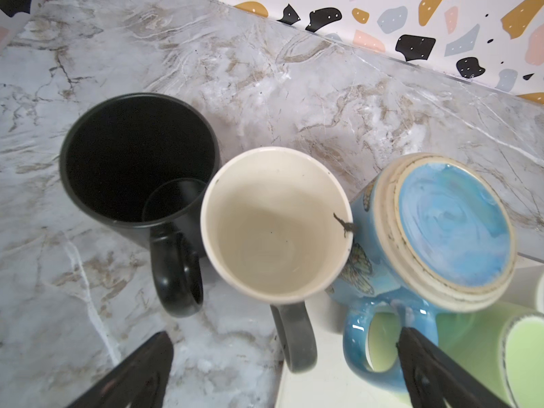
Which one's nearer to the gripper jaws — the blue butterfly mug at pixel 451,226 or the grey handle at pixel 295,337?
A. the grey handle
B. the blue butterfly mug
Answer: A. the grey handle
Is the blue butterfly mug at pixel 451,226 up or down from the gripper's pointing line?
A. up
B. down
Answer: A. up
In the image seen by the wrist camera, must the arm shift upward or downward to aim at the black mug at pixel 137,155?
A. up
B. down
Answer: A. up
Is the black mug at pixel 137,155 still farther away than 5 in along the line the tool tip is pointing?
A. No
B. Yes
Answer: A. No
